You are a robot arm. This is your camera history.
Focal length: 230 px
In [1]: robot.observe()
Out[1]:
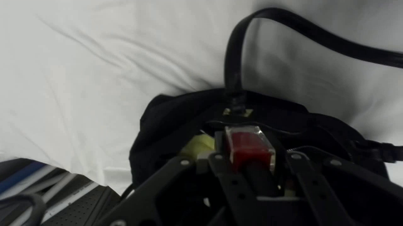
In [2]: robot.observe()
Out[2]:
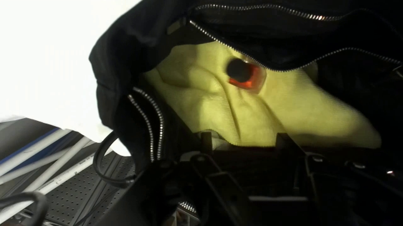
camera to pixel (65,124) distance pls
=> 448 millimeters.
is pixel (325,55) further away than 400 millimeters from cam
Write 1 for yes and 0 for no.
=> 0
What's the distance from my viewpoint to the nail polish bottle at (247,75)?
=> 239 millimeters.
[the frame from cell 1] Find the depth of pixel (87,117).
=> 415 millimeters.
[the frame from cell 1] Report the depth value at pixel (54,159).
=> 516 millimeters.
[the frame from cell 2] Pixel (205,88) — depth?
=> 259 millimeters.
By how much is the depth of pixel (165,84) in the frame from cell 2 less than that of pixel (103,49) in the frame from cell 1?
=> 84 millimeters.
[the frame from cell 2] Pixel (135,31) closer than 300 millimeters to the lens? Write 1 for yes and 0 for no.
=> 1
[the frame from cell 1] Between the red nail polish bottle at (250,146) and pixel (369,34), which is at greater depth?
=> Pixel (369,34).
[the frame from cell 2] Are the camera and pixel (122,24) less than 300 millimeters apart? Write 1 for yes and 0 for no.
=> 1
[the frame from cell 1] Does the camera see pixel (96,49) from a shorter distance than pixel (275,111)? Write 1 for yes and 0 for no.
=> 0
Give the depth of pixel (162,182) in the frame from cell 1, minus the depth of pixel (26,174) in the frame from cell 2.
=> -884 millimeters.
